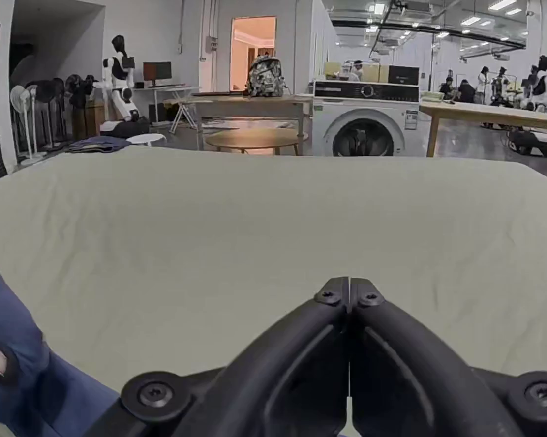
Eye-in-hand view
What's farther from the viewpoint: the point at (390, 161) or the point at (181, 142)?
=> the point at (181, 142)
Which one is more in the foreground, the point at (279, 166) or the point at (162, 61)?
=> the point at (279, 166)
how far the point at (149, 80) from the point at (462, 26)
Use m.
=> around 8.47 metres
